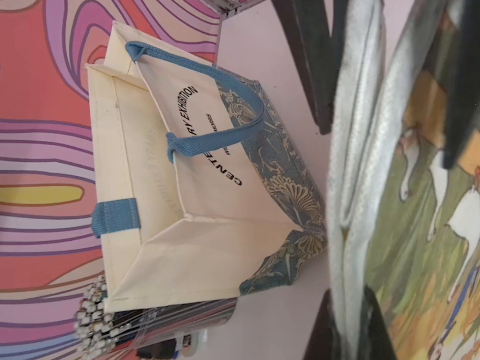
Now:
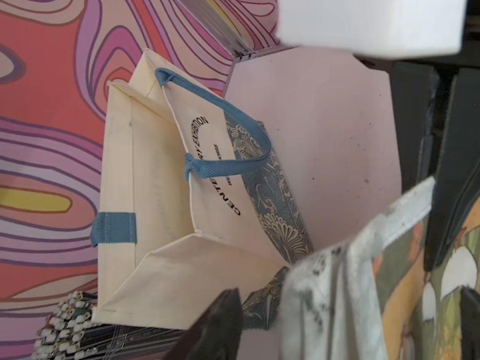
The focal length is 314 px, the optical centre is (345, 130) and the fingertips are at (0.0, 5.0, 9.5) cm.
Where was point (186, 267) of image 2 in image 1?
[190, 247]
